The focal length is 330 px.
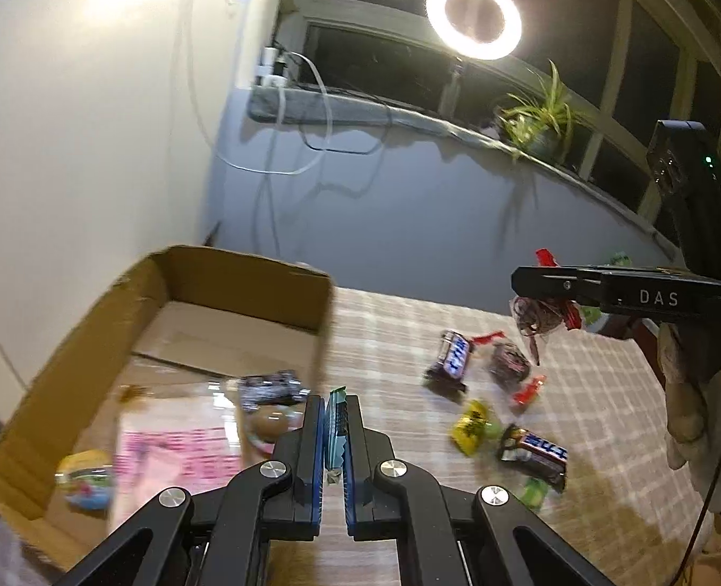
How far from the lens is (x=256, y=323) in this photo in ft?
0.95

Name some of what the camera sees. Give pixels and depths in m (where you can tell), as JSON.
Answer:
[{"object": "thin green wrapper", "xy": [336, 424]}, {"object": "red wrapper", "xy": [529, 391], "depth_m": 0.282}, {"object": "dark foil packet", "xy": [269, 385], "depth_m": 0.224}, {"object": "open cardboard box", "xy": [253, 292], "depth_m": 0.284}, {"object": "round yellow sweet", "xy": [85, 480], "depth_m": 0.115}, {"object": "dark round sweet", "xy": [511, 361], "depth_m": 0.297}]

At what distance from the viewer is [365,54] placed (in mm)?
1138

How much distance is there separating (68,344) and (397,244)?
729 millimetres

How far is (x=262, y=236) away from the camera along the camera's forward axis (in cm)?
76.7

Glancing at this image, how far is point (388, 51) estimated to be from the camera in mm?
1130

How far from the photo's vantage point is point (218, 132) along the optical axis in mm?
557

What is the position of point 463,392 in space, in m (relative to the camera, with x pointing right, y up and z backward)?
(0.097, -0.091, -0.287)

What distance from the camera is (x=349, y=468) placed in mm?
80

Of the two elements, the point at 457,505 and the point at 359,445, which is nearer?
the point at 457,505

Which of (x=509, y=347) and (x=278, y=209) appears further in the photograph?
(x=278, y=209)

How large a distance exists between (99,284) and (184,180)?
26.0cm

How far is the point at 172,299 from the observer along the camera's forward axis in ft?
0.93

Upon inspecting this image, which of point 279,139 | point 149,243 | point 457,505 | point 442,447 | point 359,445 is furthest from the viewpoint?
point 279,139

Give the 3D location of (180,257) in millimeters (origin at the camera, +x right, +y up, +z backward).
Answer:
(-163, 35, -266)

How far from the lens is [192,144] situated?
17.72 inches

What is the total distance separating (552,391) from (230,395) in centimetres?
33.3

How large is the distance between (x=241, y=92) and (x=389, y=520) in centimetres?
73.5
